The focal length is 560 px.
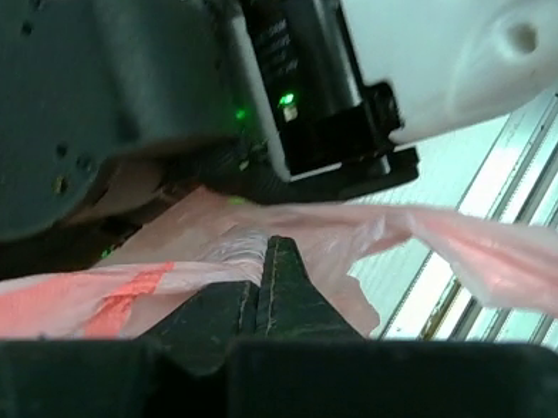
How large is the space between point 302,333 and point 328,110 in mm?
92

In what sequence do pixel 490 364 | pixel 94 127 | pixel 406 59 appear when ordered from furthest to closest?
1. pixel 406 59
2. pixel 94 127
3. pixel 490 364

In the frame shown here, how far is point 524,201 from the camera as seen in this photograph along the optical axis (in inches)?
14.27

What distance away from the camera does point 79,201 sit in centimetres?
11.6

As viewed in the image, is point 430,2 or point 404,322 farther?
point 404,322

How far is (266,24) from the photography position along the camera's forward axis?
0.173 metres

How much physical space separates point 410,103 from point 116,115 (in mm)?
74

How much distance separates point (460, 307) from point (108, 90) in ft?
0.979

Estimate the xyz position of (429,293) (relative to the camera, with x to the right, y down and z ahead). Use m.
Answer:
(0.094, 0.053, 0.351)

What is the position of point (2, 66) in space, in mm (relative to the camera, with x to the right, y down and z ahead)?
(-57, -30, 115)

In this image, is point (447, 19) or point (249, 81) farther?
point (249, 81)

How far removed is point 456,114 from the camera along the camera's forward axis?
13.7cm

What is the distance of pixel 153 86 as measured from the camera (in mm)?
114

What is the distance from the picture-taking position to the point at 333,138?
0.544 ft

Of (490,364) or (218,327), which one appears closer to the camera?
(490,364)

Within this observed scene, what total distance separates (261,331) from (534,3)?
0.086m

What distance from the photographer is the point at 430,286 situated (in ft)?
1.151

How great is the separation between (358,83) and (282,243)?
51 millimetres

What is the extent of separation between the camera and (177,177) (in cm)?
16.2

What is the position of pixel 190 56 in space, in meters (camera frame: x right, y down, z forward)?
(-0.021, -0.036, 0.132)

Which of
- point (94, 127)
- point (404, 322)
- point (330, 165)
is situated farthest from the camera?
point (404, 322)

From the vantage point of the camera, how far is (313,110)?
0.168 metres

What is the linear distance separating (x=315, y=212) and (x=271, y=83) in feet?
0.154
